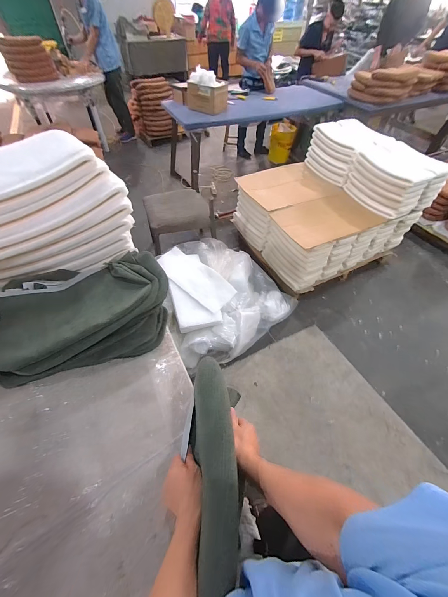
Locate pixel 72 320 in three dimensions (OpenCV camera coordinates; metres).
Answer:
(-0.429, 0.061, 0.670)

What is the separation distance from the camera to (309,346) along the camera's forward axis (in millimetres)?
1651

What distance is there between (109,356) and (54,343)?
0.504 ft

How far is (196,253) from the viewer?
177.7cm

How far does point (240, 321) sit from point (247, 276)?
1.321 feet

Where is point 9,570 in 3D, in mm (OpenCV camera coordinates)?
(-430, 544, 459)

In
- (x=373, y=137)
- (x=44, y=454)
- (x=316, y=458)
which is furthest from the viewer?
(x=373, y=137)

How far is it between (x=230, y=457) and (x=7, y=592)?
0.509 metres

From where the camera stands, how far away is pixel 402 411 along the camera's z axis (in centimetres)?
146.4

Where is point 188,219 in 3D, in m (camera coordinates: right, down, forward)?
(-0.258, -0.572, 1.761)

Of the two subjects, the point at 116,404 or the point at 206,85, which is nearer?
the point at 116,404

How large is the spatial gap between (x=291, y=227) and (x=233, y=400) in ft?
4.676

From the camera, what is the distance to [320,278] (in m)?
1.841

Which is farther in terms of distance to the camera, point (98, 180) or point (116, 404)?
point (98, 180)

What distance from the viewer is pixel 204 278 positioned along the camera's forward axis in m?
1.610

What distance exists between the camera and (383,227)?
5.785ft

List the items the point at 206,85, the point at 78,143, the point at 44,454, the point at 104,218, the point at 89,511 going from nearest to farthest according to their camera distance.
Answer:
the point at 89,511 < the point at 44,454 < the point at 78,143 < the point at 104,218 < the point at 206,85

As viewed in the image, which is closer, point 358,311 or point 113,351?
point 113,351

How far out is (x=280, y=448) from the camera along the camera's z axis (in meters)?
1.287

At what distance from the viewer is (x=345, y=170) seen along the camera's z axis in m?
1.876

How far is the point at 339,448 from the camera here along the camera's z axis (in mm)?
1287

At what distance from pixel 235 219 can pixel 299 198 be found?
611mm

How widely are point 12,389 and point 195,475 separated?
590 mm
